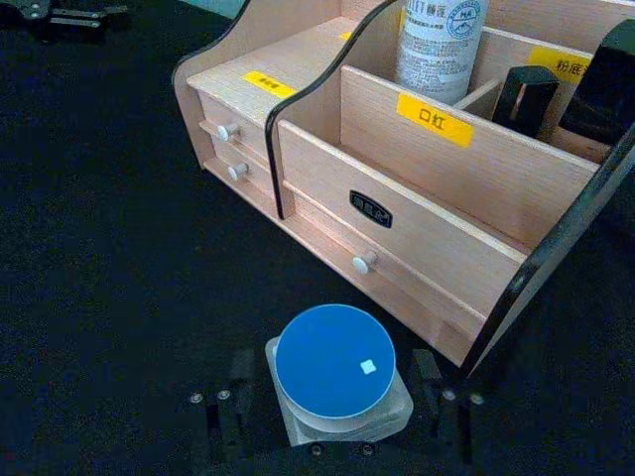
Which one is less deep in the scene, pixel (428, 48) or pixel (44, 223)?

Pixel (428, 48).

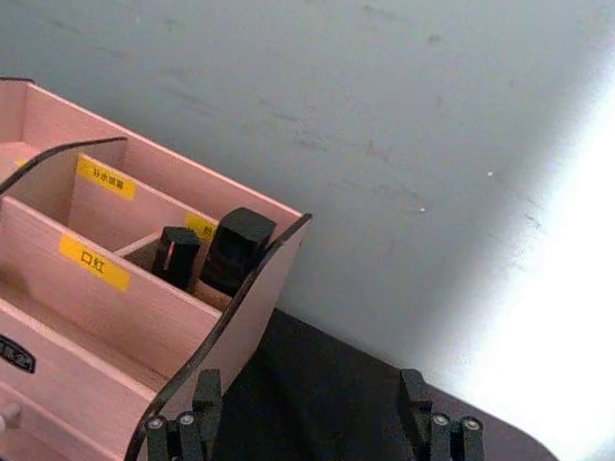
Which one is less deep in the scene, pixel (109, 348) or pixel (250, 15)?

Pixel (109, 348).

